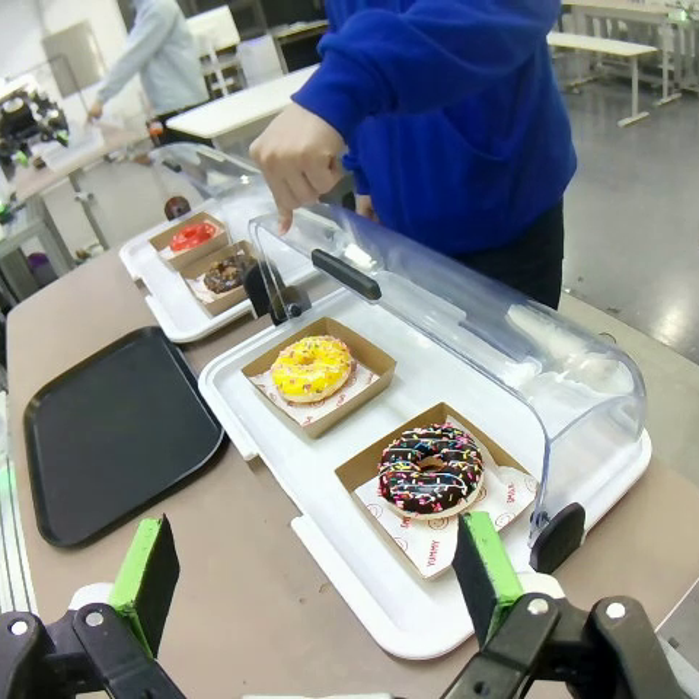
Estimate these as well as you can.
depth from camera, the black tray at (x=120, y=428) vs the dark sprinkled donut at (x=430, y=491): farther
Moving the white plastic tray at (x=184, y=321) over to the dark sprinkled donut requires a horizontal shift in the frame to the right.
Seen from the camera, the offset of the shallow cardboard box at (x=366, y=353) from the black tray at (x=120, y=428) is 318 mm to the right, 98 mm up and 42 mm back.
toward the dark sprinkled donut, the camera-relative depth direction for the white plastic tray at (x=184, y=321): closer
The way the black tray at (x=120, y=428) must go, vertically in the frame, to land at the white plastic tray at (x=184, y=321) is up.
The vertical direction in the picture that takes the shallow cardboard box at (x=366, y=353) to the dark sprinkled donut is down.
